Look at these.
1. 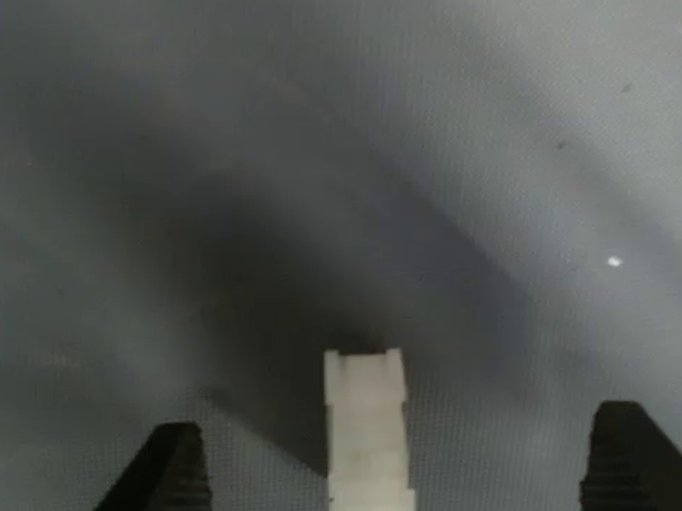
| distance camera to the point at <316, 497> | 0.14 m |
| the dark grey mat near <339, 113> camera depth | 0.11 m |
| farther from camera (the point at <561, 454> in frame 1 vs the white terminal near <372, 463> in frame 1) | the point at <561, 454> in frame 1 |
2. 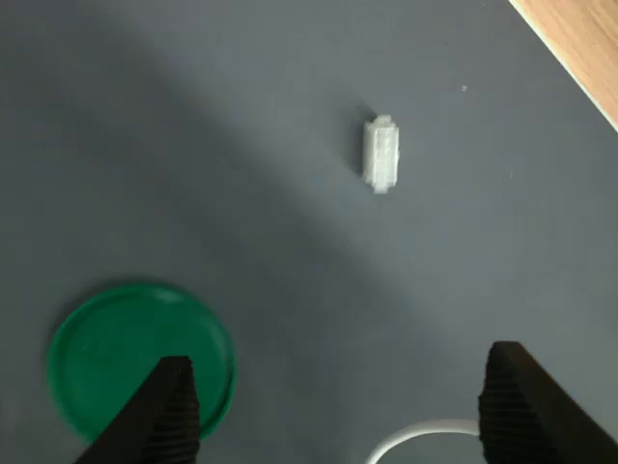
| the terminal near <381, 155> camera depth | 0.24 m |
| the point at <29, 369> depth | 0.28 m |
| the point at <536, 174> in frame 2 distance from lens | 0.26 m |
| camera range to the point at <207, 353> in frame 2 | 0.28 m |
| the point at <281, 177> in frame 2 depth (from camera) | 0.26 m |
